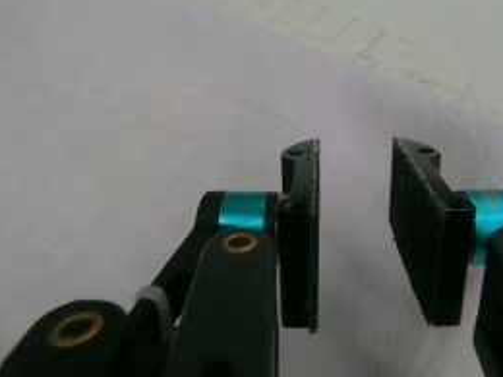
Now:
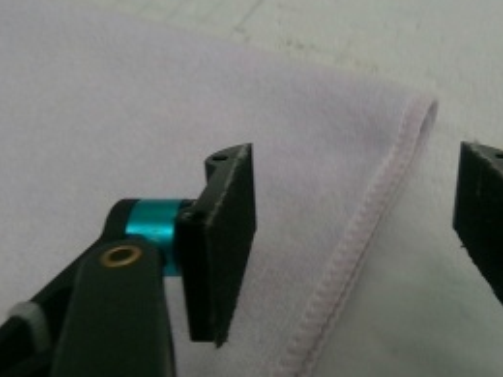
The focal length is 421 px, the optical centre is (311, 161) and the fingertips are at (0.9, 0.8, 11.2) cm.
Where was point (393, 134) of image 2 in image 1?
out of view
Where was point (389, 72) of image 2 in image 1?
out of view
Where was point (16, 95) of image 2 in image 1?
[160, 87]
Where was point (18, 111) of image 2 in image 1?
[162, 101]
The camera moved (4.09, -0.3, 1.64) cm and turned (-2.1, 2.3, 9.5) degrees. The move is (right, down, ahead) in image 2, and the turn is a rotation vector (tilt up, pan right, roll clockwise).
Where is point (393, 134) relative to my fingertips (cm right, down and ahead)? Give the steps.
Same point in image 1: out of view, so can't triangulate
Estimated depth ≈ 14.4 cm
Right of the camera = (x - centre x) * depth / focal length = (393 - 311) * 14.4 / 421 = 2.8 cm
Down from the camera = (y - centre y) * depth / focal length = (134 - 161) * 14.4 / 421 = -0.9 cm
Offset = (right, down, depth) - fingertips = (2.8, -0.9, 14.4) - (0.9, 0.8, 11.2) = (1.9, -1.7, 3.2) cm
Is that point where the fingertips would close? no
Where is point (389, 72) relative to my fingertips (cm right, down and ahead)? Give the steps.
Same point in image 1: out of view, so can't triangulate
Estimated depth ≈ 16.3 cm
Right of the camera = (x - centre x) * depth / focal length = (389 - 311) * 16.3 / 421 = 3.0 cm
Down from the camera = (y - centre y) * depth / focal length = (72 - 161) * 16.3 / 421 = -3.4 cm
Offset = (right, down, depth) - fingertips = (3.0, -3.4, 16.3) - (0.9, 0.8, 11.2) = (2.1, -4.2, 5.1) cm
Is that point where the fingertips would close? no
